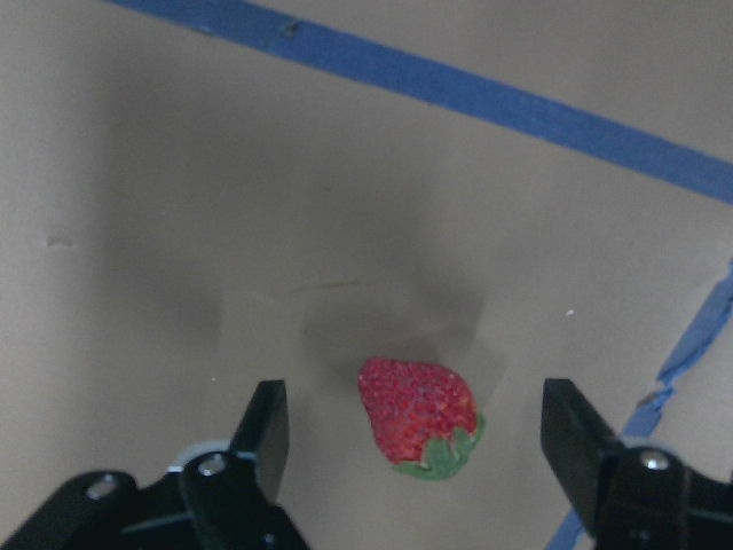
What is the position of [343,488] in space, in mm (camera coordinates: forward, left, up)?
(190, 12, -77)

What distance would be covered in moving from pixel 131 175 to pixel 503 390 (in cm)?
12.8

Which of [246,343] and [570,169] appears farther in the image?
[246,343]

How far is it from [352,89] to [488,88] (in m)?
0.034

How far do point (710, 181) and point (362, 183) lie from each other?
94 millimetres

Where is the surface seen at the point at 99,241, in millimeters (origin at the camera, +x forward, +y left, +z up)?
(153, 79, 9)

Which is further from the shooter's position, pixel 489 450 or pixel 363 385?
pixel 489 450

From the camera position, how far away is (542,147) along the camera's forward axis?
0.140m

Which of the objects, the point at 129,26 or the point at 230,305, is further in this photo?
the point at 230,305

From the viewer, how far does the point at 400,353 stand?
6.57 inches

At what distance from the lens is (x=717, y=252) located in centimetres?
15.2

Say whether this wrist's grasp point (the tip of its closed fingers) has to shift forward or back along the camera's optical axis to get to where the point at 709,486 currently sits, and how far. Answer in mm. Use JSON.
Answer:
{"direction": "back", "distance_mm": 58}

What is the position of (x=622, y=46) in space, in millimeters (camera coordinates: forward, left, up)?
(130, -60, 55)

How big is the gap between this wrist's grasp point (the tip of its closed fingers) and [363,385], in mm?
16

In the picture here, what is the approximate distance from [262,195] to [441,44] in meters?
0.061

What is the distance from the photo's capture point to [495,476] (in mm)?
187

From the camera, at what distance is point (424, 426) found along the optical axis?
0.145 meters

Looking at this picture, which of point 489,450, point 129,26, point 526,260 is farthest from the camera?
point 489,450

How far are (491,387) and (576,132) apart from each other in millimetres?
82

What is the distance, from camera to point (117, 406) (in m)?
0.177

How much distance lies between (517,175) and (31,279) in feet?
0.471

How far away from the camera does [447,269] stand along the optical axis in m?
0.155

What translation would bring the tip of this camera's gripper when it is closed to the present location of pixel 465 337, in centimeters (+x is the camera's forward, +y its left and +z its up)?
(0.5, -1.6, 1.9)

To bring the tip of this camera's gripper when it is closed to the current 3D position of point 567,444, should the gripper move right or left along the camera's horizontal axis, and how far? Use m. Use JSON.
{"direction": "right", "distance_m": 0.036}

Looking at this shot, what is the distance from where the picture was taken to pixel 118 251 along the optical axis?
15.4 centimetres

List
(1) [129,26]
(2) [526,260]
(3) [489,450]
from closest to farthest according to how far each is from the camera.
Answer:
(1) [129,26], (2) [526,260], (3) [489,450]

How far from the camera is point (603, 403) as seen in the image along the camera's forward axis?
0.174m
